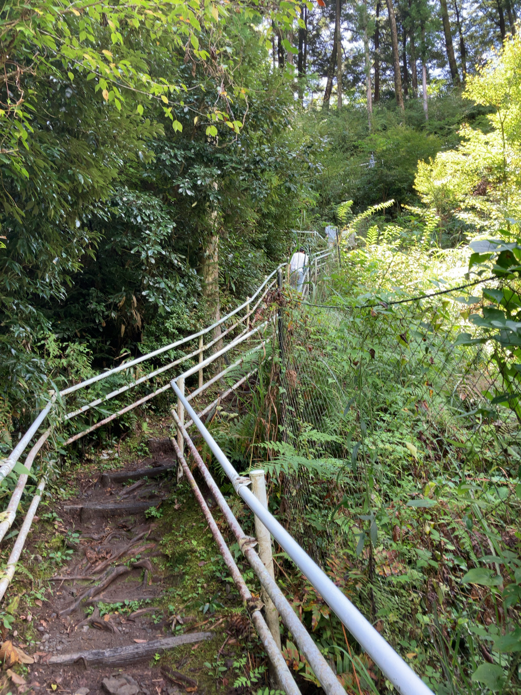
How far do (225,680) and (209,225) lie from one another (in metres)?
6.39

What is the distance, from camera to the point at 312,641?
3.51 feet

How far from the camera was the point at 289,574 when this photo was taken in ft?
8.39

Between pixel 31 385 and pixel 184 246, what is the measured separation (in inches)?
167

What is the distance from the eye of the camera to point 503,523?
176 cm

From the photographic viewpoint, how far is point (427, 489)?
1.89 meters

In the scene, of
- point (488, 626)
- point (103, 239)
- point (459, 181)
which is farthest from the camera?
point (459, 181)

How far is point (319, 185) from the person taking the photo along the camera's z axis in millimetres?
17266

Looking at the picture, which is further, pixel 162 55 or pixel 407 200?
pixel 407 200

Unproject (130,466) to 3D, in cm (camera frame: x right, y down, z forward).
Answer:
(-143, 130, 462)

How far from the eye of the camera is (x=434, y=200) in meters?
12.9

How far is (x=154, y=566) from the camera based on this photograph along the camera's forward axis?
2891mm

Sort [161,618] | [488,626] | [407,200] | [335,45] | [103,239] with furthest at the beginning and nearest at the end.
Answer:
[335,45] > [407,200] > [103,239] > [161,618] > [488,626]

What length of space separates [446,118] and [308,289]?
59.1 ft

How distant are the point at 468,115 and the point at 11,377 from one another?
2247 centimetres

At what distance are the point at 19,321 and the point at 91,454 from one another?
5.68 feet

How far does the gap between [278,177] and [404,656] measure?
7.82 meters

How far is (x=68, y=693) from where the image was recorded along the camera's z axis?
1.82m

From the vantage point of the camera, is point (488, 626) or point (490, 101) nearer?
point (488, 626)

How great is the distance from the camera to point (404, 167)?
682 inches

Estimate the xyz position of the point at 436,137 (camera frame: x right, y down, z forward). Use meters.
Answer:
(7.12, -8.50, 17.05)

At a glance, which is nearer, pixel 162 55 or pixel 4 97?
pixel 4 97

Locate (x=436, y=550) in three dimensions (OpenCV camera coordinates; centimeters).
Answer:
(83, 96, 199)
